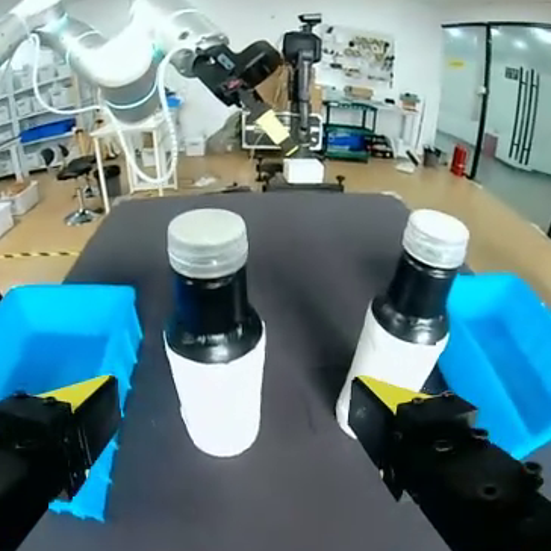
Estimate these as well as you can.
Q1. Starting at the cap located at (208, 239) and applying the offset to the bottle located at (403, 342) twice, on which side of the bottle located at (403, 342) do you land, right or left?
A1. right

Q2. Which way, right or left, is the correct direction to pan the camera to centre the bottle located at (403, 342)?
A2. right

